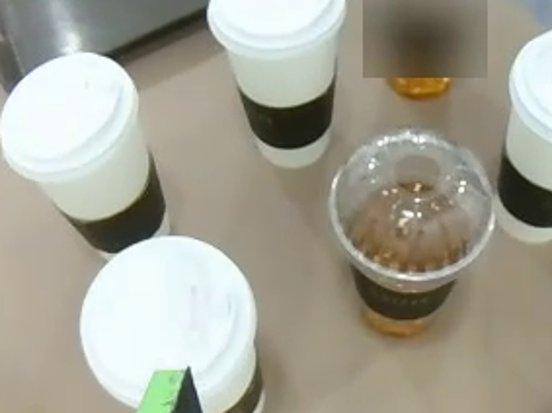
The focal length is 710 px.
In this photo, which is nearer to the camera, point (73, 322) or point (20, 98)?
point (20, 98)

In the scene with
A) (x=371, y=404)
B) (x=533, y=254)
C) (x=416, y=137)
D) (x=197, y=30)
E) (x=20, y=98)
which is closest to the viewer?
(x=20, y=98)

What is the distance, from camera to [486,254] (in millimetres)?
517

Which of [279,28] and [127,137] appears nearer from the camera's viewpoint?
[127,137]

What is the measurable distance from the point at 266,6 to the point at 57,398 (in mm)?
315

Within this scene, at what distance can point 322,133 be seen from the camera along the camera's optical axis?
1.806 ft

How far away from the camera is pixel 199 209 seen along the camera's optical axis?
22.14 inches

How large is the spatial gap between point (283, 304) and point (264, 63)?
178mm

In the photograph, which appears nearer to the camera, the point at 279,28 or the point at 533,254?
the point at 279,28

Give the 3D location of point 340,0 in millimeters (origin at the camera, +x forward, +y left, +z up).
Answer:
(438, -39, 131)

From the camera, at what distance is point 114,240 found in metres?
0.400

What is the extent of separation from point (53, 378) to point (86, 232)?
17.2 cm

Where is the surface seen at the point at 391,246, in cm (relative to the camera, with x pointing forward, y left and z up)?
(36.1, -5.9, -2.1)

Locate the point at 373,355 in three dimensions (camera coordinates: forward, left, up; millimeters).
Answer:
(490, -67, -106)

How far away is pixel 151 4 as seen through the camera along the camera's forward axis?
0.678 m

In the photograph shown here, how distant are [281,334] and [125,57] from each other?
1.013 ft

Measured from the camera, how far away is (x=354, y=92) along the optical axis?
60.4 cm

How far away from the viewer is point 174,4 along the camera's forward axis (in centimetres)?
67.6

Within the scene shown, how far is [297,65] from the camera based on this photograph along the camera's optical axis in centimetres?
44.5

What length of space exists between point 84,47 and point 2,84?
89mm

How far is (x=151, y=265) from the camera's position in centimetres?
35.5

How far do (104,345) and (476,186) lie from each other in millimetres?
208

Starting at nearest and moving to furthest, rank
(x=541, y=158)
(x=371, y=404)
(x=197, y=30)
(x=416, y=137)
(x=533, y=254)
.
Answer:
(x=416, y=137), (x=541, y=158), (x=371, y=404), (x=533, y=254), (x=197, y=30)
